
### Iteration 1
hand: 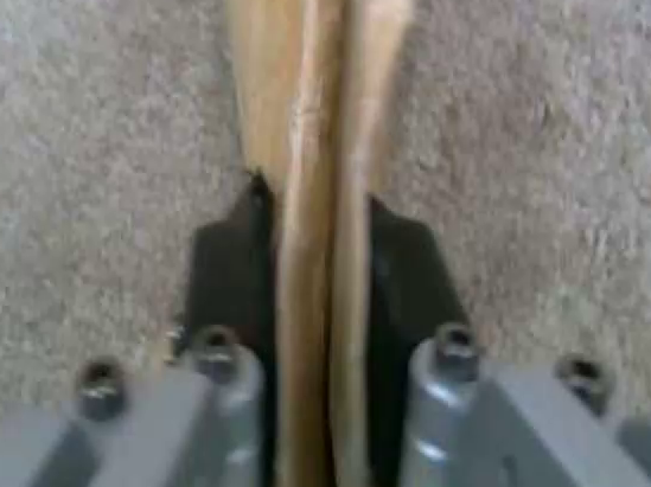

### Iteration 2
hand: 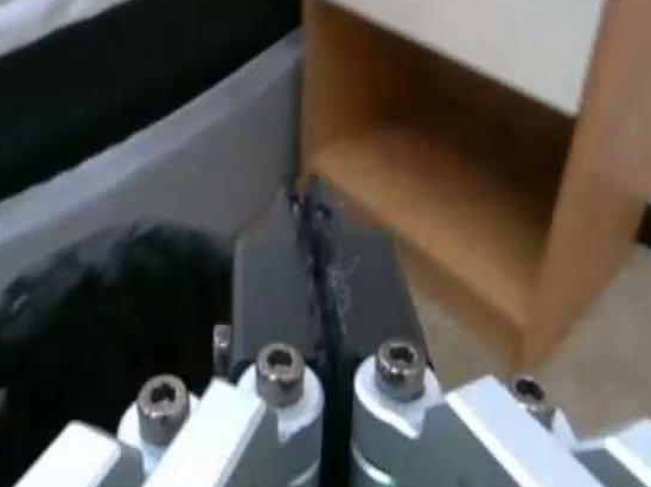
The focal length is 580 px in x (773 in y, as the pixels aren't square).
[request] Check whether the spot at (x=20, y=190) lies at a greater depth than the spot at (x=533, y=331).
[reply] no
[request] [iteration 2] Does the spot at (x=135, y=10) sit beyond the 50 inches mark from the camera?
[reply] no
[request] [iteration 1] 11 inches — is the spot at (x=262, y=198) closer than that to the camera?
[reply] yes
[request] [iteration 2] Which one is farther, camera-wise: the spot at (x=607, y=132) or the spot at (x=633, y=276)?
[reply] spot at (x=633, y=276)
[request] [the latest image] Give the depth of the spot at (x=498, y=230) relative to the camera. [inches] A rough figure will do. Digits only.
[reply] 32
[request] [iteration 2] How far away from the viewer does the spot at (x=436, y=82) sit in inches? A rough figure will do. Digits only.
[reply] 41
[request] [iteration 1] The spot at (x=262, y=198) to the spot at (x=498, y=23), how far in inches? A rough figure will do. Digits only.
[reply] 3
